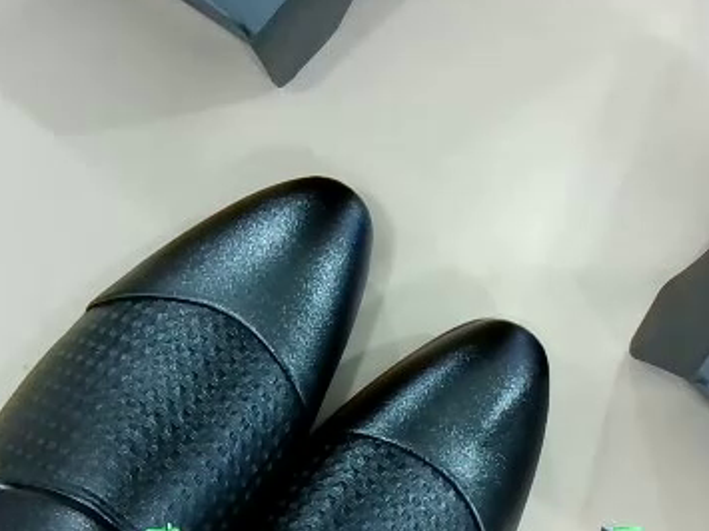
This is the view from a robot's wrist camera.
**Can you tell how far the point at <358, 360> is from the camera, in mm?**
267

**Measure how much further back the point at <546, 8> is relative to the point at <476, 494>. I need it in mm.**
102

**What's the additional depth of the point at <684, 508> compared with the point at <692, 382>, in mm?**
44

**So how far is the point at <546, 8> from the point at <570, 424>, in mm?**
190

**Estimate the distance between the camera and the point at <570, 424>. I need it in mm.**
272

